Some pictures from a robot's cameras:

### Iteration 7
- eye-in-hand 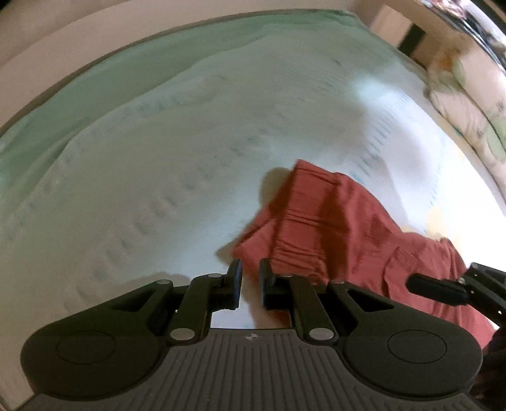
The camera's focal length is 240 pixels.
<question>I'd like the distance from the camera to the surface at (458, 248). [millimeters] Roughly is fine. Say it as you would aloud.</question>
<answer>three hundred thirty-two millimetres</answer>
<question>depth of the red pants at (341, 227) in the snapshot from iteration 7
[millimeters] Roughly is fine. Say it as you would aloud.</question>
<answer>two hundred forty-nine millimetres</answer>

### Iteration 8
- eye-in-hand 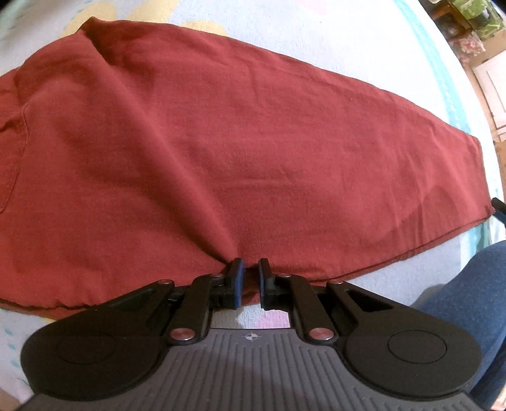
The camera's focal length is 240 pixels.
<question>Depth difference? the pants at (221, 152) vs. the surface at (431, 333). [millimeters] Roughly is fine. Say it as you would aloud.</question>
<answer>one hundred one millimetres</answer>
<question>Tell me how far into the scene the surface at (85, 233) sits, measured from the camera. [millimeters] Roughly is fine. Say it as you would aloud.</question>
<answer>one hundred twenty-four millimetres</answer>
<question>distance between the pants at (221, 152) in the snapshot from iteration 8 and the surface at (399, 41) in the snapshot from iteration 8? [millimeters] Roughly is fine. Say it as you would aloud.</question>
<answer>three hundred sixty-one millimetres</answer>

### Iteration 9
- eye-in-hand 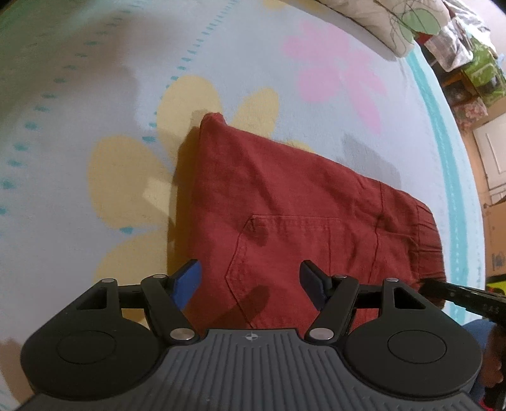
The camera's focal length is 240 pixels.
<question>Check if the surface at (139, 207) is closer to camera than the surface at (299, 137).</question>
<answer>yep</answer>
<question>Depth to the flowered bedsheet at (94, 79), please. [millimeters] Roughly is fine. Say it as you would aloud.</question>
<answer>one hundred seventy-four millimetres</answer>

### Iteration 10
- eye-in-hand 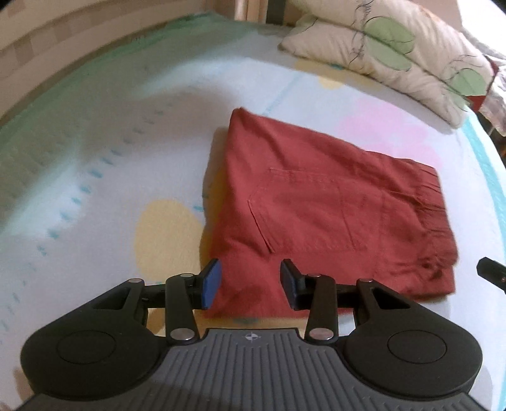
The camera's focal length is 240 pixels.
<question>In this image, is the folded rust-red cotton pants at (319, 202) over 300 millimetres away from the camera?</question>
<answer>nope</answer>
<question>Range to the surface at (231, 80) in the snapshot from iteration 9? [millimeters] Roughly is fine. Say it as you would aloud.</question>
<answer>two hundred thirty-two millimetres</answer>
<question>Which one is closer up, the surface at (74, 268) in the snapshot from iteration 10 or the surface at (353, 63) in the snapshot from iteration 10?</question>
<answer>the surface at (74, 268) in the snapshot from iteration 10</answer>
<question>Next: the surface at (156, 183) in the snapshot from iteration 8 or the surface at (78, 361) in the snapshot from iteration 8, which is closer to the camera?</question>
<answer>the surface at (78, 361) in the snapshot from iteration 8</answer>
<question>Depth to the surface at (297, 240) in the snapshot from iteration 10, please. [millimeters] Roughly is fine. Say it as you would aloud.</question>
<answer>one hundred seventy-four millimetres</answer>
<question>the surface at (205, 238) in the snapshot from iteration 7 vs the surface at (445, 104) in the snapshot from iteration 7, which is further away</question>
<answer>the surface at (445, 104) in the snapshot from iteration 7</answer>
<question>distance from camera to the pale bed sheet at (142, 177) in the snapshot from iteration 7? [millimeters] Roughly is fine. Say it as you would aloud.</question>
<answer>two hundred sixty-four millimetres</answer>
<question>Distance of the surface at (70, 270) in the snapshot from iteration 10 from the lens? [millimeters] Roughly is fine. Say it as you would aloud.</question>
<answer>one hundred fifty-eight millimetres</answer>
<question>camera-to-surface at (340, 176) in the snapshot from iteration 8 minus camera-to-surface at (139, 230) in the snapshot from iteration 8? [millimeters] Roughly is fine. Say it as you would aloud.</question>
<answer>forty-two millimetres</answer>
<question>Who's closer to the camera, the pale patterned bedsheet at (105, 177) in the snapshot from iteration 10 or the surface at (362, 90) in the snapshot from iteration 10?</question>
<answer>the pale patterned bedsheet at (105, 177) in the snapshot from iteration 10</answer>
